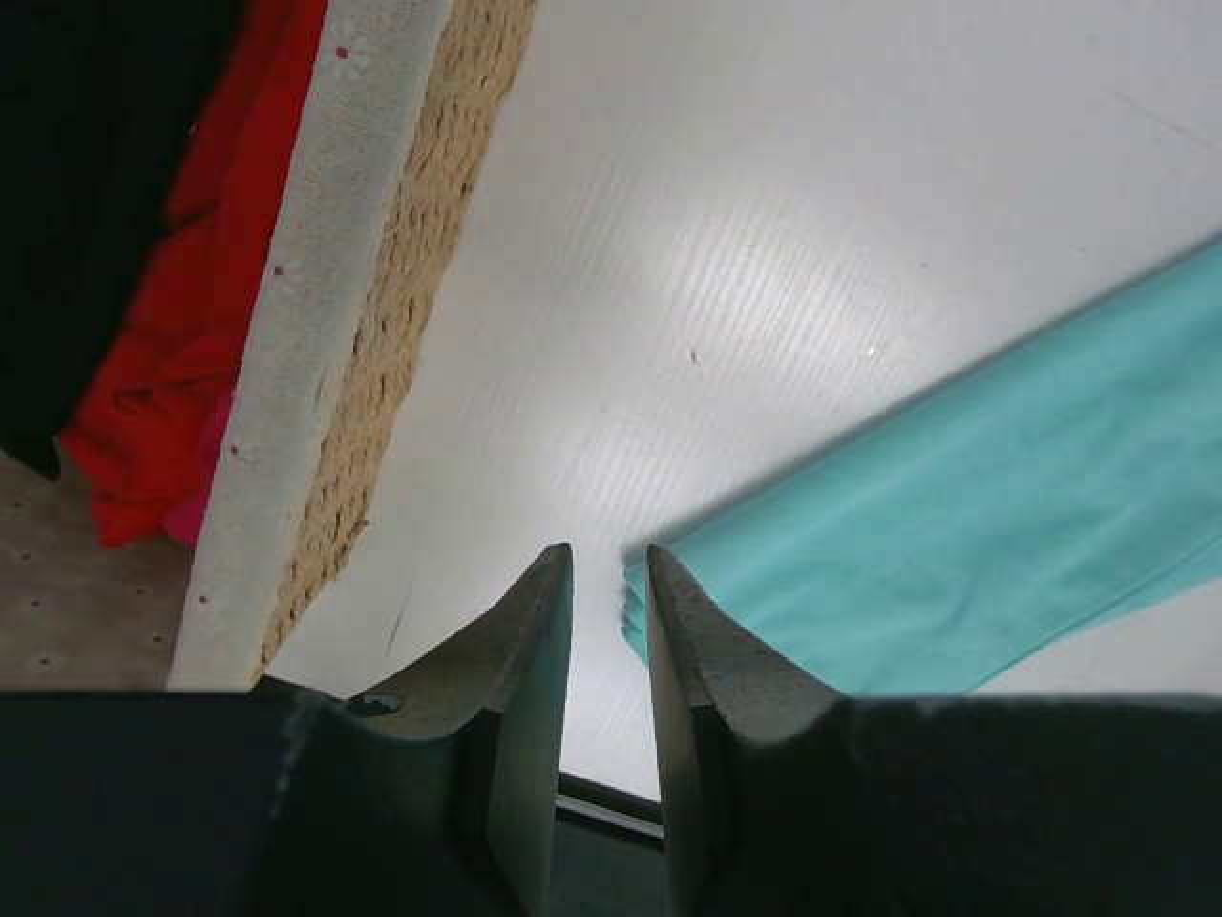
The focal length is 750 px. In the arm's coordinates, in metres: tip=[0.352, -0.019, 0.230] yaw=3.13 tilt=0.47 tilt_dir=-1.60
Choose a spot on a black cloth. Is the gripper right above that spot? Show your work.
Black cloth: pixel (96, 174)
Spot straight below the gripper: (607, 317)
Offset right in the picture: about -0.175 m
Offset up in the picture: about 0.066 m
Picture right, in the arm's axes = (cos(yaw), sin(yaw)) = (cos(3.13), sin(3.13)) = (-1.000, 0.012)
Picture up, in the arm's axes = (-sin(yaw), cos(yaw)) = (-0.012, -1.000)
Move = offset right * picture right + offset up * picture up = -0.175 * (-1.000, 0.012) + 0.066 * (-0.012, -1.000) = (0.174, -0.068) m
Target = tip + move = (0.352, -0.019) + (0.174, -0.068) = (0.526, -0.087) m
Distance to move = sqrt(0.174^2 + (-0.068)^2) = 0.187 m
Lined up (within 0.02 m)? 0.187 >= 0.02, so no
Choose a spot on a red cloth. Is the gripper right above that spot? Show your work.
Red cloth: pixel (191, 342)
Spot straight below the gripper: (607, 317)
Offset right in the picture: about -0.138 m
Offset up in the picture: about 0.015 m (measured parallel to the ground, though from here the point appears below the landing spot)
Picture right, in the arm's axes = (cos(yaw), sin(yaw)) = (cos(3.13), sin(3.13)) = (-1.000, 0.012)
Picture up, in the arm's axes = (-sin(yaw), cos(yaw)) = (-0.012, -1.000)
Move = offset right * picture right + offset up * picture up = -0.138 * (-1.000, 0.012) + 0.015 * (-0.012, -1.000) = (0.138, -0.017) m
Target = tip + move = (0.352, -0.019) + (0.138, -0.017) = (0.490, -0.036) m
Distance to move = sqrt(0.138^2 + (-0.017)^2) = 0.139 m
Lined up (within 0.02 m)? 0.139 >= 0.02, so no
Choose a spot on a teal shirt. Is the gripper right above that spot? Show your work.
Teal shirt: pixel (993, 535)
Spot straight below the gripper: (607, 317)
Offset right in the picture: about 0.199 m
Offset up in the picture: about -0.111 m
Picture right, in the arm's axes = (cos(yaw), sin(yaw)) = (cos(3.13), sin(3.13)) = (-1.000, 0.012)
Picture up, in the arm's axes = (-sin(yaw), cos(yaw)) = (-0.012, -1.000)
Move = offset right * picture right + offset up * picture up = 0.199 * (-1.000, 0.012) + (-0.111) * (-0.012, -1.000) = (-0.198, 0.113) m
Target = tip + move = (0.352, -0.019) + (-0.198, 0.113) = (0.154, 0.094) m
Distance to move = sqrt((-0.198)^2 + 0.113^2) = 0.228 m
Lined up (within 0.02 m)? 0.228 >= 0.02, so no
